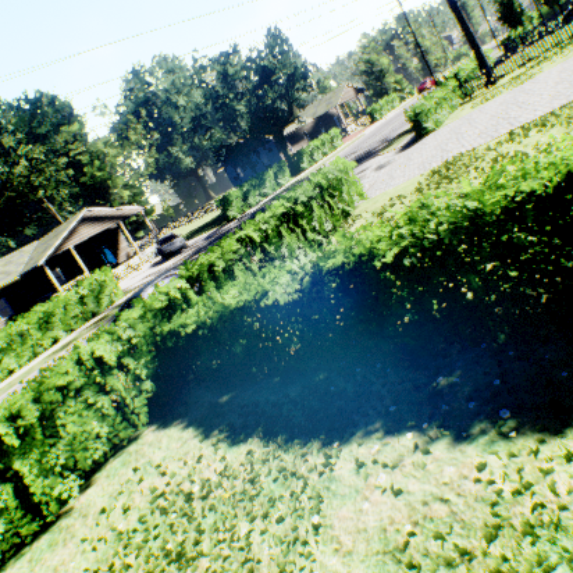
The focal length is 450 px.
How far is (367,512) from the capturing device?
15.2 ft

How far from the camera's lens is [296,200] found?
14.0m

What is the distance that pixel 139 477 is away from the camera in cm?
760

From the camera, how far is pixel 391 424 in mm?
5468

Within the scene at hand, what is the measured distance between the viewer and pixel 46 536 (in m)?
7.71

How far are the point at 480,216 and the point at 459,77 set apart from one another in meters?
30.1

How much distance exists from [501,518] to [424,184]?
10916 millimetres

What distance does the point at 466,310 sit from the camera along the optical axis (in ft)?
18.5

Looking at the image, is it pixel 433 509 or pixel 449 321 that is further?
pixel 449 321

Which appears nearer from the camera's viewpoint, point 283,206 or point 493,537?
point 493,537

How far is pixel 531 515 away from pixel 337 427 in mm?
2813

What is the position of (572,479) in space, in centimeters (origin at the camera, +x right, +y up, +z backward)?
(216, -142, -361)

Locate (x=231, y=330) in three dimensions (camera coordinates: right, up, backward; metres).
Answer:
(-0.99, -0.73, -8.24)

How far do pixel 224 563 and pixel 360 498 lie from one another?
168 centimetres

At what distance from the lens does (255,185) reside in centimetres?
3824

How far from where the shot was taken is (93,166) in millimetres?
60897

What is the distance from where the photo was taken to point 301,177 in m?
39.4

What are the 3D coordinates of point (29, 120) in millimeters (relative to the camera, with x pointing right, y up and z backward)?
(-30872, 20116, -51034)

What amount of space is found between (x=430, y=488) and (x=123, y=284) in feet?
110

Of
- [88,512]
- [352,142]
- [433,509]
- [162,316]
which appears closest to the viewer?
[433,509]

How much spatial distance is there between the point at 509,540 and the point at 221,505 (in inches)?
145

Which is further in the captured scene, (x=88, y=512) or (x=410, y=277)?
(x=88, y=512)

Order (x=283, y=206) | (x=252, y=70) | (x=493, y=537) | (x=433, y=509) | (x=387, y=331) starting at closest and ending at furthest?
(x=493, y=537) < (x=433, y=509) < (x=387, y=331) < (x=283, y=206) < (x=252, y=70)
